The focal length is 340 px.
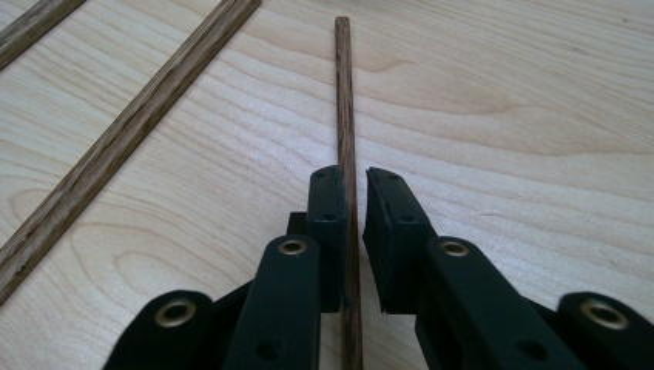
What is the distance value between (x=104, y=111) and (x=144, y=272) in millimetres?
75

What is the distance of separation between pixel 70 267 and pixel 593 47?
0.770ft

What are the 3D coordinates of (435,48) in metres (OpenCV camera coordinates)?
(0.051, -0.063, 0.155)

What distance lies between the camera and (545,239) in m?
0.117

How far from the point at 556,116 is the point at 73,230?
193 mm

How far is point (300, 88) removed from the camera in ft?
0.478

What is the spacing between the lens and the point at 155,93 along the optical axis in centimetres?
13.9

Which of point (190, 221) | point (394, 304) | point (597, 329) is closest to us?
point (597, 329)

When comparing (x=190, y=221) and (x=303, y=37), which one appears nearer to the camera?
(x=190, y=221)

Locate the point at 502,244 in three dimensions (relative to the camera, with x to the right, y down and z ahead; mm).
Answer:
(61, 21, 116)

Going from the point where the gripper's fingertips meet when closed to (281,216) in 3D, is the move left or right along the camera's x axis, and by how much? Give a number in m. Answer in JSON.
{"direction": "left", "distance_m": 0.025}

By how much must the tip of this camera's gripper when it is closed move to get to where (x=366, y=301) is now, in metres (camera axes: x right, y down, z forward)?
(0.003, 0.028, -0.014)

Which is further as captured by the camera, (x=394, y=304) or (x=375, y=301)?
(x=375, y=301)

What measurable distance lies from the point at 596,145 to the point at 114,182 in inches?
7.44

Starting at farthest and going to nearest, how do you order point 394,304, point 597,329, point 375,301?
point 375,301 > point 394,304 > point 597,329

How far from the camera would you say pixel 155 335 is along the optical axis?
52 mm

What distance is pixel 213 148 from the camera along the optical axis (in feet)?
0.438

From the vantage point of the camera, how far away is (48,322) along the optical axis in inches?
4.22

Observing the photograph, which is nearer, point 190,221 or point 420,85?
point 190,221

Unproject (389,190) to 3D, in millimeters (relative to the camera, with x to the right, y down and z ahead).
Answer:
(16, 1, 86)

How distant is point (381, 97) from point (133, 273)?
116 mm

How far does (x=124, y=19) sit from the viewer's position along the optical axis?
166 millimetres

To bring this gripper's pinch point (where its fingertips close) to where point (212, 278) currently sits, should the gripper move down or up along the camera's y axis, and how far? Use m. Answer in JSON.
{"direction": "down", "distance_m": 0.025}

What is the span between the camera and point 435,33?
0.159 meters

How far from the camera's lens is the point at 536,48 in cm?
15.4

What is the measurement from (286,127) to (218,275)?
63mm

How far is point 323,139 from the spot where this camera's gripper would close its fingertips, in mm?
35
